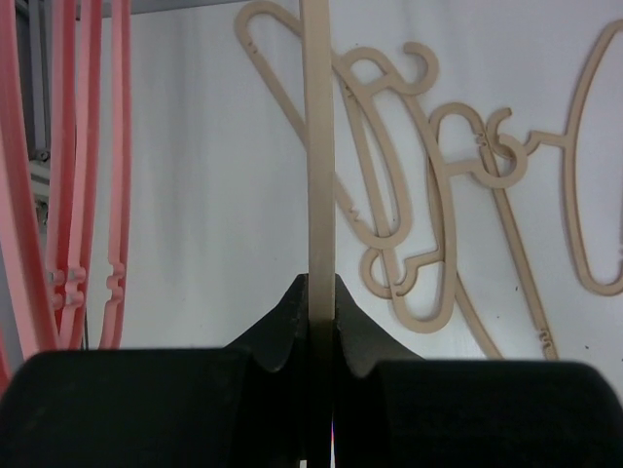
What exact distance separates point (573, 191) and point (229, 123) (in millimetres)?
507

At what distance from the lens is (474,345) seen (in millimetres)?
516

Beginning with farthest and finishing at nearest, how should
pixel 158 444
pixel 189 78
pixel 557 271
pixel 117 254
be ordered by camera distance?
pixel 189 78 → pixel 557 271 → pixel 117 254 → pixel 158 444

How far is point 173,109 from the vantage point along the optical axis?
55.9 cm

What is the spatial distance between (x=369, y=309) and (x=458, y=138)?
0.913 ft

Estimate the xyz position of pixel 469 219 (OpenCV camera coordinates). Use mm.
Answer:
(217, -21, 536)

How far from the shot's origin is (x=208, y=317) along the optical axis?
522mm

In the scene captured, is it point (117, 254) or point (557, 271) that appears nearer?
point (117, 254)

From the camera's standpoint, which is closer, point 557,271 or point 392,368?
point 392,368

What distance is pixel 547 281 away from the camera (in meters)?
0.53

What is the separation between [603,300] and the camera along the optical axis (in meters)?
0.52

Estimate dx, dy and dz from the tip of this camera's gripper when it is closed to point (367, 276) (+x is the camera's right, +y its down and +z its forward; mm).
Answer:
(69, 38, 377)

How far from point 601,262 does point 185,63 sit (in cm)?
66.8

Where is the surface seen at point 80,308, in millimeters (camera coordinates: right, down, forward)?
(-146, 46, 233)

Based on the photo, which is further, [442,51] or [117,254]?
[442,51]

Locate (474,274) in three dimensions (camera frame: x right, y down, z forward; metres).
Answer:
(0.220, 0.055, 0.528)

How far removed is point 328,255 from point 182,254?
1.548 ft

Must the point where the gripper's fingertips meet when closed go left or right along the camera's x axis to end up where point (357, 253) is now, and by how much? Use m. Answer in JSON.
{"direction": "right", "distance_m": 0.057}

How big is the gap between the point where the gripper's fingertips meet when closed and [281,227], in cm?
39.2

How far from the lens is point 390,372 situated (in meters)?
0.03

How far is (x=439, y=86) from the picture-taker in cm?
56.2

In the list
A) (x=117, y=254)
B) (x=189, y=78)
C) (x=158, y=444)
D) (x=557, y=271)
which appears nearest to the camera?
(x=158, y=444)

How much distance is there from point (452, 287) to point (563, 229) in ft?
0.60

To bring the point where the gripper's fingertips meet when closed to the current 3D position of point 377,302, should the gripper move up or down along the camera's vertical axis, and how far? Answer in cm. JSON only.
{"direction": "down", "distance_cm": 7.4}

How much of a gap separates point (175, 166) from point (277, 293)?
0.24 metres

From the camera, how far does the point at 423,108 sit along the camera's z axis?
21.92 inches

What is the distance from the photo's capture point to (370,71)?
56.4 centimetres
